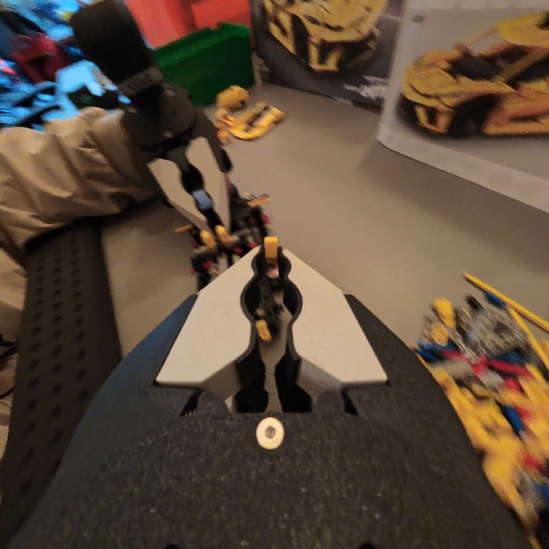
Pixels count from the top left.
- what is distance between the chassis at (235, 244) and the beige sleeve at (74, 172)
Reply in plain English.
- Straight-line distance, the chassis at (235, 244) to the beige sleeve at (74, 172): 27.4 centimeters.
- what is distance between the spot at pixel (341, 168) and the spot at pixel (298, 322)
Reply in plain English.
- Straight-line distance, the spot at pixel (341, 168) to the spot at pixel (298, 322): 32.4 centimeters.
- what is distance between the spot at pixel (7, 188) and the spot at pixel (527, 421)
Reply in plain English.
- Straight-line distance, the spot at pixel (7, 188) to the spot at pixel (527, 421): 57.4 centimeters.
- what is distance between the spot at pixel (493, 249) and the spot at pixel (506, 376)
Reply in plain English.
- Straight-line distance, the spot at pixel (493, 249) to the spot at pixel (506, 376): 12.5 centimeters.
